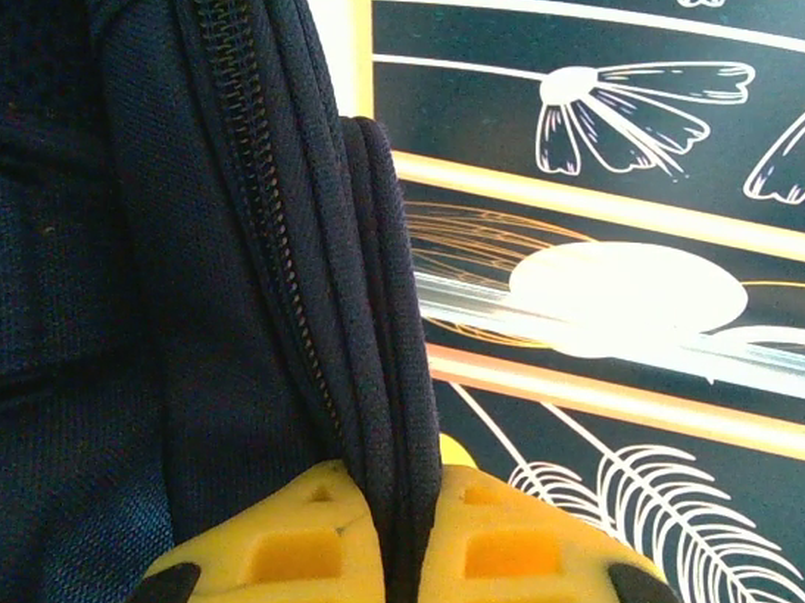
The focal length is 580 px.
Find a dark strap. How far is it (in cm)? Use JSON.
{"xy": [21, 275], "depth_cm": 9.3}
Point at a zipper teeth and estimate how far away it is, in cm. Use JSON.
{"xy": [224, 11], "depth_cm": 8.3}
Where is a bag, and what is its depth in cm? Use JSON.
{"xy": [165, 314], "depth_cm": 10.4}
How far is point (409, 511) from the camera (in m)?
0.081
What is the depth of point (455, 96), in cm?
42.5
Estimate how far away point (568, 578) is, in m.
0.062
